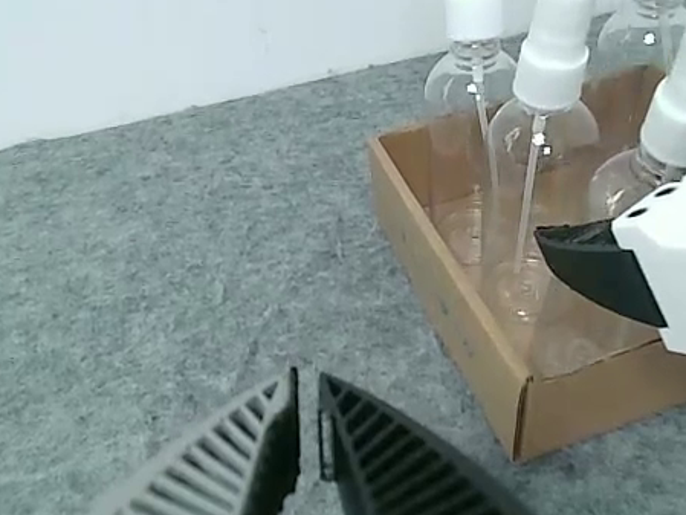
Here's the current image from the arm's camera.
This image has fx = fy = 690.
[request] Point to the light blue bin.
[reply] I can't tell, because I don't see any light blue bin.
